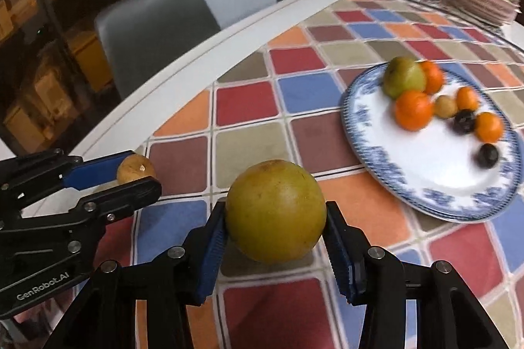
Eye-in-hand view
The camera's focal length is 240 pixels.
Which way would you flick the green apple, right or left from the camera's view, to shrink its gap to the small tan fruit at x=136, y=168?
left
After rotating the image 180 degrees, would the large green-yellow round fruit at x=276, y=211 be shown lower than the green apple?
no
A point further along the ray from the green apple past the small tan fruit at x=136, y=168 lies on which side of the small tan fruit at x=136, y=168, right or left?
left
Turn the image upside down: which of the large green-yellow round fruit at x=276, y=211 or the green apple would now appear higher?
the large green-yellow round fruit
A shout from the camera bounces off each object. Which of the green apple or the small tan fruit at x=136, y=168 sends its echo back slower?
the green apple
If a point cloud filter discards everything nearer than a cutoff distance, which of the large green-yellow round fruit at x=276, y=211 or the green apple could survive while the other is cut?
the green apple
